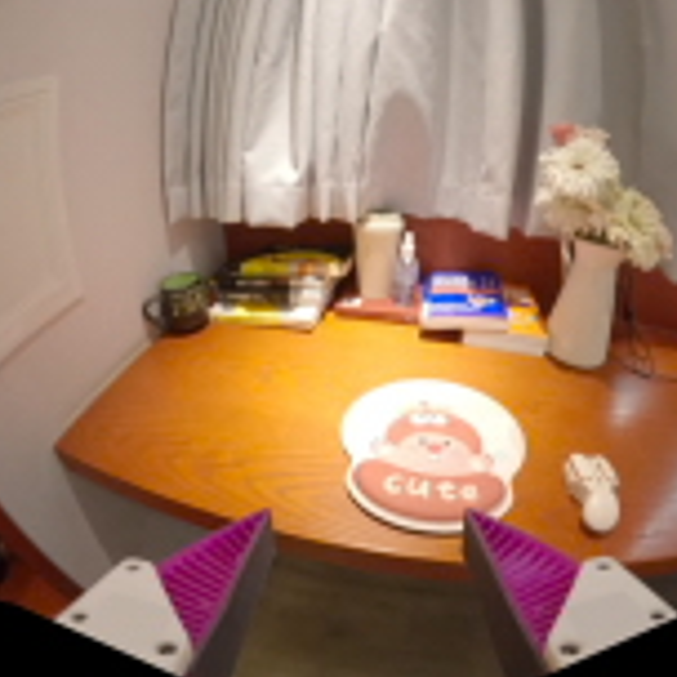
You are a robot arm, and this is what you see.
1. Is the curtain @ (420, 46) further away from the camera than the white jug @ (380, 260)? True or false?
false
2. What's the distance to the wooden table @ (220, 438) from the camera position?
46.5 centimetres
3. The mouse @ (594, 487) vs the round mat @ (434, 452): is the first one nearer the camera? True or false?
true
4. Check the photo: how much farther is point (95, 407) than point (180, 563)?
42.0 centimetres
